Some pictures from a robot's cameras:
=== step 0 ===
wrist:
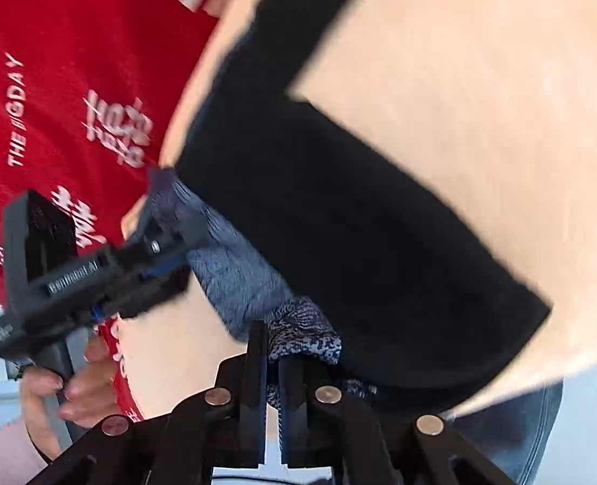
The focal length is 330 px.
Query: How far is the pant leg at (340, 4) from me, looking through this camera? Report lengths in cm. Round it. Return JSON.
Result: {"value_cm": 22}
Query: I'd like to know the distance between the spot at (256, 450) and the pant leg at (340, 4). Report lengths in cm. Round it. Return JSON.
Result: {"value_cm": 29}
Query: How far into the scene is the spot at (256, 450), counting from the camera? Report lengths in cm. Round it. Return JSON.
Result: {"value_cm": 7}
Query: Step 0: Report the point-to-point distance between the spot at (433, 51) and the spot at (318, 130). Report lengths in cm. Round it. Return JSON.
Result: {"value_cm": 10}
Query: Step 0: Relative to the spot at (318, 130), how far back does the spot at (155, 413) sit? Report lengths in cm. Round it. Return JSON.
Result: {"value_cm": 41}
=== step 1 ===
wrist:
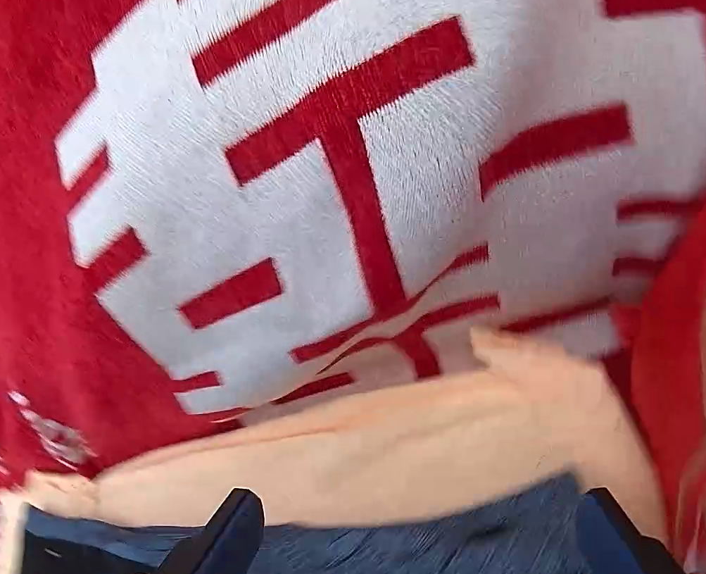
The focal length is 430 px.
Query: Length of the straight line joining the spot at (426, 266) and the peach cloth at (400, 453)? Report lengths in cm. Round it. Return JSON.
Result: {"value_cm": 13}
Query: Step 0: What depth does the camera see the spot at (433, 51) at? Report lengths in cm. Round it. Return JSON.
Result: {"value_cm": 16}
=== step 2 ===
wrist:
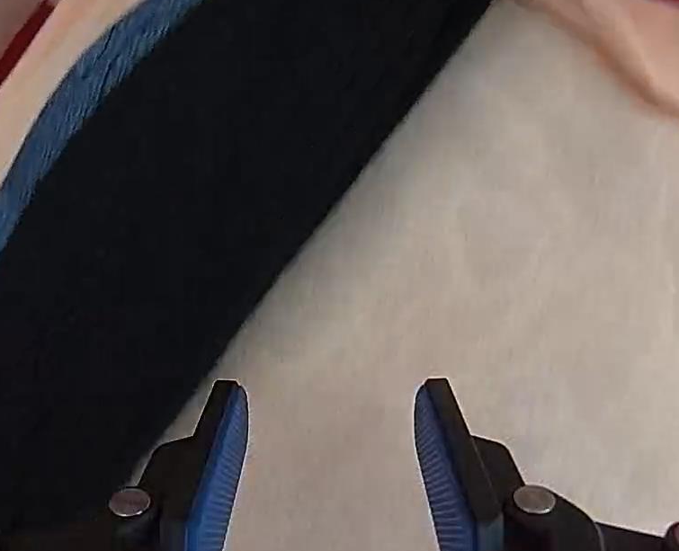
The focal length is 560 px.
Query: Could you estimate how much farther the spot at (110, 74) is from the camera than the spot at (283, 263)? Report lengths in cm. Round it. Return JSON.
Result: {"value_cm": 5}
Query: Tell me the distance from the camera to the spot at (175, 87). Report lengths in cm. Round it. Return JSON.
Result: {"value_cm": 21}
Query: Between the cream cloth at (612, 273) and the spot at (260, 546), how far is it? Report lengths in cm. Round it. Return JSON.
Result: {"value_cm": 14}
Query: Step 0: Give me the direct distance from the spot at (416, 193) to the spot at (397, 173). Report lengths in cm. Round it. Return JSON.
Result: {"value_cm": 2}
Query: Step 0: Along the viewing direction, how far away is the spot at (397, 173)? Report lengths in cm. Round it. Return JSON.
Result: {"value_cm": 19}
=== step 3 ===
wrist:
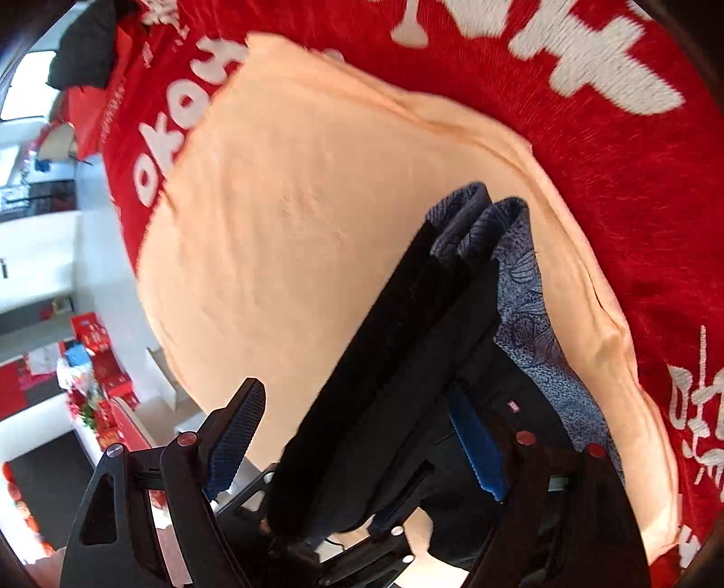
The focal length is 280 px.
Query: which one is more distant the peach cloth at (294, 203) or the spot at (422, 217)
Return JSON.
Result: {"value": "peach cloth at (294, 203)"}
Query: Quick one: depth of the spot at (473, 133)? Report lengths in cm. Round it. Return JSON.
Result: {"value_cm": 16}
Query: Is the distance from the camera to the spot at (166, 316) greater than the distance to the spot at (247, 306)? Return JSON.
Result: {"value": true}
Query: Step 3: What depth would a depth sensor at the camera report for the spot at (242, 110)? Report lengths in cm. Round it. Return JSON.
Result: {"value_cm": 22}
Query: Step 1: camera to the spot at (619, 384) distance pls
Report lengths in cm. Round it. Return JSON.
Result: {"value_cm": 21}
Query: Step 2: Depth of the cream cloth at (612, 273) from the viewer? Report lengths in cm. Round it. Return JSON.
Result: {"value_cm": 14}
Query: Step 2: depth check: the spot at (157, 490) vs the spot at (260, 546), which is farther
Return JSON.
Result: {"value": "spot at (260, 546)"}
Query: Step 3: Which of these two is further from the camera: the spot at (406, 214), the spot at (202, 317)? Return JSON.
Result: {"value": "spot at (202, 317)"}
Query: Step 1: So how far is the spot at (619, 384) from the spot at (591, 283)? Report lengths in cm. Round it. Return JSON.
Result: {"value_cm": 7}
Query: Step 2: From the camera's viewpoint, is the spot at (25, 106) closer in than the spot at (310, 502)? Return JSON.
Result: {"value": false}
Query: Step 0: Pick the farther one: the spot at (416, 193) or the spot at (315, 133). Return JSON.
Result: {"value": "spot at (315, 133)"}
